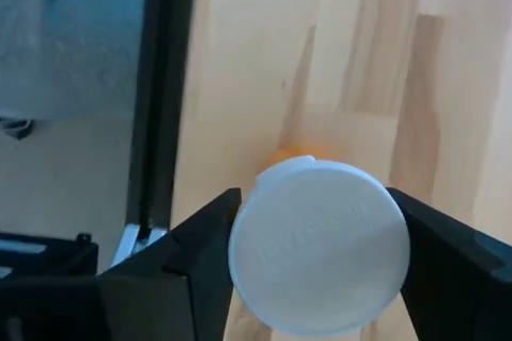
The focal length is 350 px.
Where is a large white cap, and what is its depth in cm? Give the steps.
Pixel: (318, 247)
Edges: (233, 227), (406, 271)
Size in the image = √((406 − 233)² + (271 − 227)²) = 179 px
Real size ≈ 4.2 cm
Depth = focal length × real size ÷ size in the image = 350 × 4.2 ÷ 179 = 8.2 cm
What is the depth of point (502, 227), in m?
0.17
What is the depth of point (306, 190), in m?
0.08
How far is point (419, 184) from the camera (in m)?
0.17
